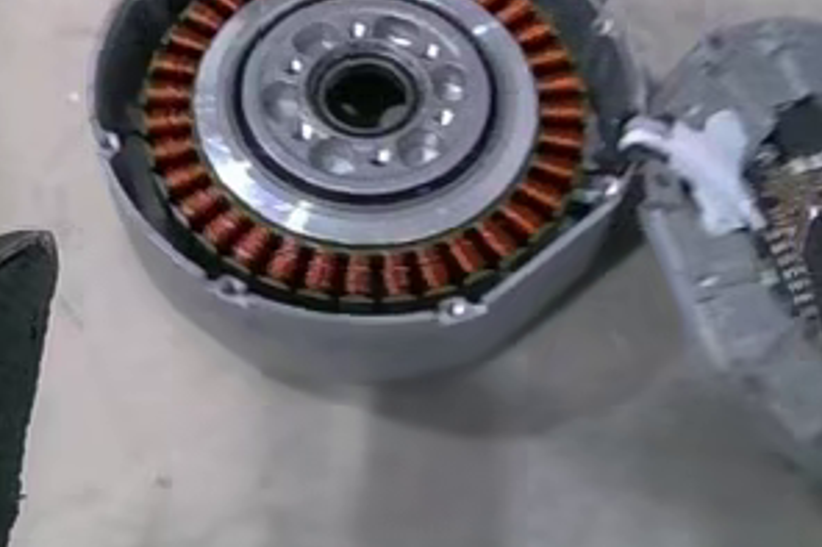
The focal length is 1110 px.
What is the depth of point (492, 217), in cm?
18.4
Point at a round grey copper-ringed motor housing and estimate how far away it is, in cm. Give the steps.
Location: (356, 123)
Edges: (132, 237), (610, 20)
Size in pixels = sqrt((610 - 132)**2 + (237 - 20)**2) = 525 px
True size ~ 9.3 cm
Depth = focal length * true size / size in pixels = 1110 * 9.3 / 525 = 19.7 cm
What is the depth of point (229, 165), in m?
0.18
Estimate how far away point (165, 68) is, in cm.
19.6
